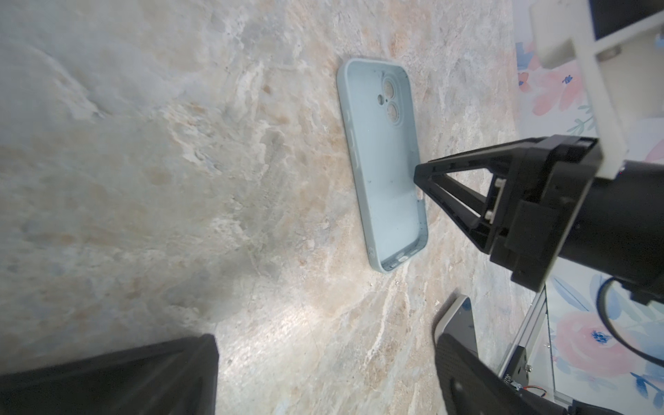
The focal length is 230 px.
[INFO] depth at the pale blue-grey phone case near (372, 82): 18.7 cm
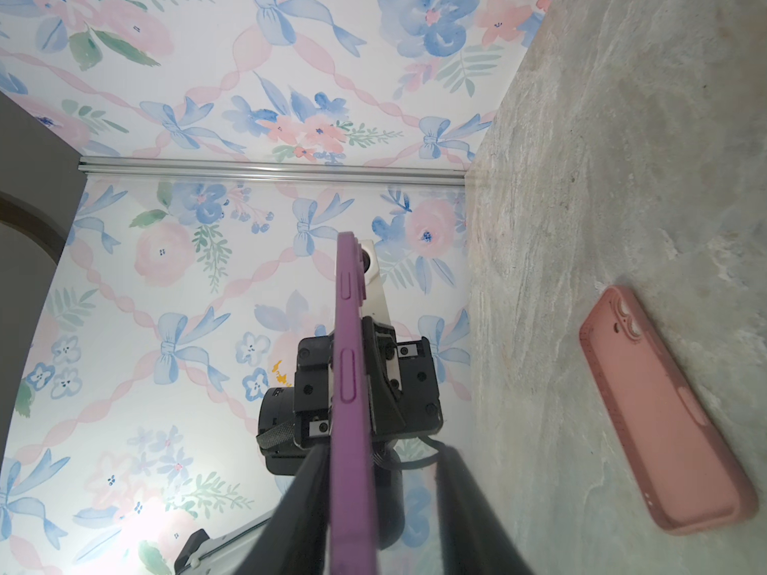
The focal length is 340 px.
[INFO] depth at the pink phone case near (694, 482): 21.1 cm
